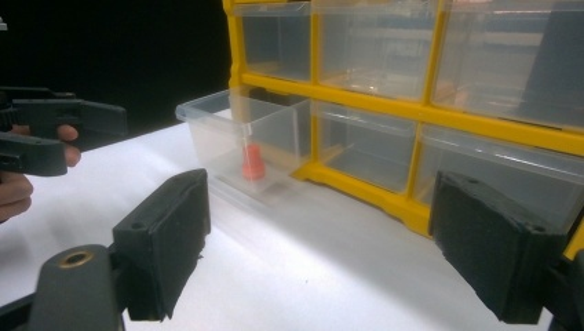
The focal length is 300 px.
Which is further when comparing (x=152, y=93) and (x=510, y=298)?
(x=152, y=93)

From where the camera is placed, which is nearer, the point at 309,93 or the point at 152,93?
the point at 309,93

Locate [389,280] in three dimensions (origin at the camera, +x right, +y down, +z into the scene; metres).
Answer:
(0.080, 0.094, 0.244)

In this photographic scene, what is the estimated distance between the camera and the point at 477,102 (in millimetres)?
228

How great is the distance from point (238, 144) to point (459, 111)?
195 millimetres

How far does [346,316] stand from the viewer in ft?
0.714

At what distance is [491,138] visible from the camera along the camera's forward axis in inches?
8.76

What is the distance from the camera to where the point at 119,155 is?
0.472 m

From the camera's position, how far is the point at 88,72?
474 millimetres

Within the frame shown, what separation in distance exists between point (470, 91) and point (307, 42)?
167 millimetres

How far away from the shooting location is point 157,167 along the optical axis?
43.1 centimetres

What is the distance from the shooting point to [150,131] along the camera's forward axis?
56.7 cm

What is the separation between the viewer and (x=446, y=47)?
229mm

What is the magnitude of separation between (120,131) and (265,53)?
0.624 feet

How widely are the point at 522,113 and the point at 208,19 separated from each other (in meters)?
0.546

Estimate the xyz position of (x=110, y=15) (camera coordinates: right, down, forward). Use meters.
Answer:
(-0.285, -0.236, 0.470)

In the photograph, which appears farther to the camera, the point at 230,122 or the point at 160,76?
the point at 160,76
